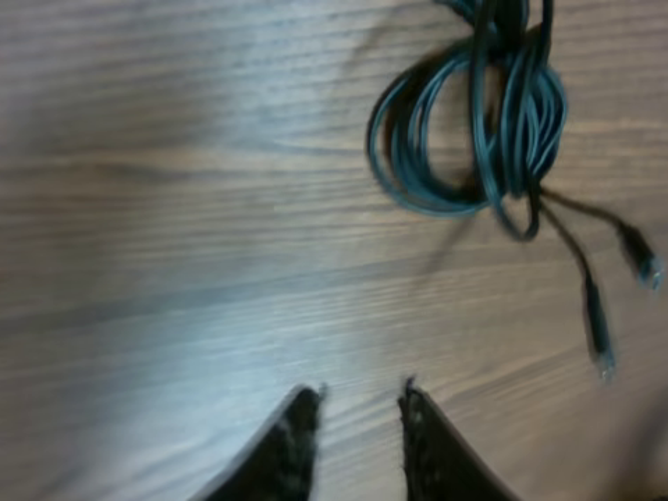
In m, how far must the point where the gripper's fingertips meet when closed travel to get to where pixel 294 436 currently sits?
0.026

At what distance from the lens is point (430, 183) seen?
24.6 centimetres

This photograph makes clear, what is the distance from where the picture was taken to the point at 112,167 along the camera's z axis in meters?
0.211

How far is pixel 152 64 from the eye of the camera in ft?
0.664

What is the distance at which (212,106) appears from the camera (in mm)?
214

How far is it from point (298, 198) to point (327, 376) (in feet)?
0.367

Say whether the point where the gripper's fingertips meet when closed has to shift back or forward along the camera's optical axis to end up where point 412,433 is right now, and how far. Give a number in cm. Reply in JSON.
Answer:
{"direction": "back", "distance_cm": 1.8}

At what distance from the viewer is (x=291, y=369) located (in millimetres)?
268

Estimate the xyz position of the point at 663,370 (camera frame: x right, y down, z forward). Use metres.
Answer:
(0.280, 0.103, 0.363)

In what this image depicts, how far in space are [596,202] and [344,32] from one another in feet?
0.653

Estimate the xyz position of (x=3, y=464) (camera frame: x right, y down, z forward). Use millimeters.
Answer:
(-168, 109, 240)

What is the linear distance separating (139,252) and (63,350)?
6.2 cm

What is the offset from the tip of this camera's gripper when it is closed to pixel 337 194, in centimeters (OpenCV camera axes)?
(-0.3, -6.4, 14.7)

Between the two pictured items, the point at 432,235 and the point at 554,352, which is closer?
the point at 432,235

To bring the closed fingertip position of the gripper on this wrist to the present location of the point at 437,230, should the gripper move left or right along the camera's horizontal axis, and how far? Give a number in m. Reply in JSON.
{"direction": "right", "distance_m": 0.056}

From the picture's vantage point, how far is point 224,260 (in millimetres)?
238

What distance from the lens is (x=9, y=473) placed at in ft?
0.797

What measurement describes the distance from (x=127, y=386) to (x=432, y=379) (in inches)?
7.21

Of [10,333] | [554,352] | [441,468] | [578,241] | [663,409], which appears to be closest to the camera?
[441,468]

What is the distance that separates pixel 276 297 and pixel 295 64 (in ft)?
0.394

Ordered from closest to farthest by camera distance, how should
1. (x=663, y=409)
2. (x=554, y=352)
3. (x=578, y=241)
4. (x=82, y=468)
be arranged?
(x=82, y=468) < (x=578, y=241) < (x=554, y=352) < (x=663, y=409)

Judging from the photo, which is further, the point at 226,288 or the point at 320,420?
the point at 320,420

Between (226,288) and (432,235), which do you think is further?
(432,235)

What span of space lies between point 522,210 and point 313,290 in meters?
0.139

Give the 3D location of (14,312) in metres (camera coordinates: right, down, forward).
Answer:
(-0.149, 0.029, 0.219)

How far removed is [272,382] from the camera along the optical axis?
0.876ft

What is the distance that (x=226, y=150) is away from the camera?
0.221 metres
